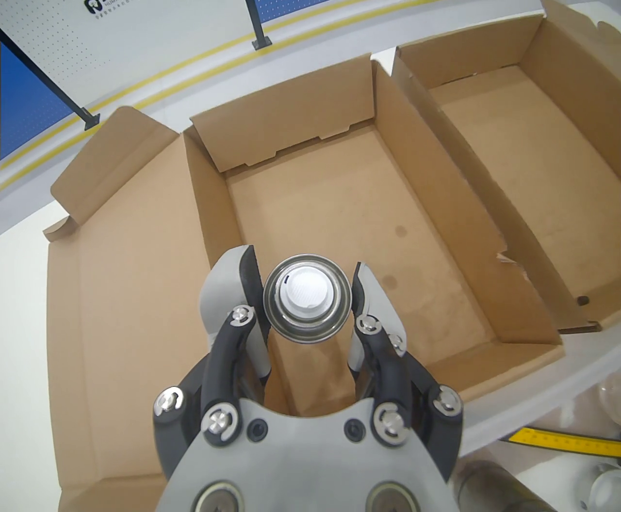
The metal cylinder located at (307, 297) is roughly 4.4 centimetres across.
